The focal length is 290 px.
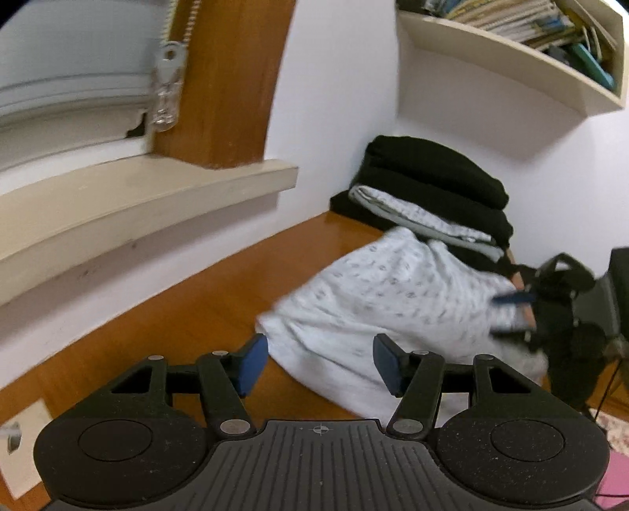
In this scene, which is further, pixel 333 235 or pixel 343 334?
pixel 333 235

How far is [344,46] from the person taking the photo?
337 millimetres

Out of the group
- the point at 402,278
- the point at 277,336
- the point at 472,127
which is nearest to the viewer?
the point at 277,336

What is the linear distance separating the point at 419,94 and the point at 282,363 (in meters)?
0.723

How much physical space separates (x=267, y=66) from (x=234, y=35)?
0.163 ft

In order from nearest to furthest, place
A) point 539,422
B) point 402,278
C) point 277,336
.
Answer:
1. point 539,422
2. point 277,336
3. point 402,278

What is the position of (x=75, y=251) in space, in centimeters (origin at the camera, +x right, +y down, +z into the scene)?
(-14.3, -1.0, 12.6)

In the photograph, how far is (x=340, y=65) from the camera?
35.3cm

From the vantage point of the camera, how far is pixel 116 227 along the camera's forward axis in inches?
5.90

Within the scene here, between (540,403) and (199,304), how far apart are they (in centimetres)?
25.9

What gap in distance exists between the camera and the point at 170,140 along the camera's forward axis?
245mm

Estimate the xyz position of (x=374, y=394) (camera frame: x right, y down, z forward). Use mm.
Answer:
(38, 93, 201)

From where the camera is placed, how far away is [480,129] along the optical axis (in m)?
0.609

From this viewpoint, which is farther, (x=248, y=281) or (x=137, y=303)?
(x=248, y=281)

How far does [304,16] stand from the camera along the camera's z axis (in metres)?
0.244

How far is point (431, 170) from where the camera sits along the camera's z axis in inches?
19.81

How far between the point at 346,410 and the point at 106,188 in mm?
241

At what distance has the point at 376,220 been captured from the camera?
20.18 inches

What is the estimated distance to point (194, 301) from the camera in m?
0.254

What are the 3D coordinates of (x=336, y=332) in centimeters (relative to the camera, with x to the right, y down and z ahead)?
(1.2, 5.4, 24.4)

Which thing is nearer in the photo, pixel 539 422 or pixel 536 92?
pixel 539 422

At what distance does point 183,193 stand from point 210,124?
0.079 meters

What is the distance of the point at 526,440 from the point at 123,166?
1.038 feet
